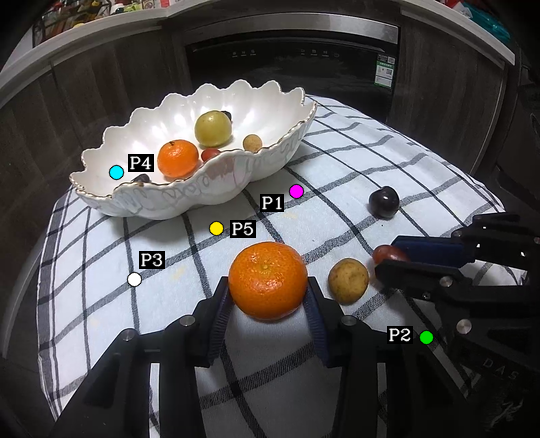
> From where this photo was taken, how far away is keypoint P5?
Maybe 17.0 cm.
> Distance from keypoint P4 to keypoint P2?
It's about 35.5 cm.
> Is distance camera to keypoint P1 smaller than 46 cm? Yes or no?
Yes
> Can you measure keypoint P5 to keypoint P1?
Somewhere around 8.2 cm.
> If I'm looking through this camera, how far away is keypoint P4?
Somewhere near 21.0 cm.
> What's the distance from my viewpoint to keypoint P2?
Roughly 9.4 cm.
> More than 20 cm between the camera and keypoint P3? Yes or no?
No
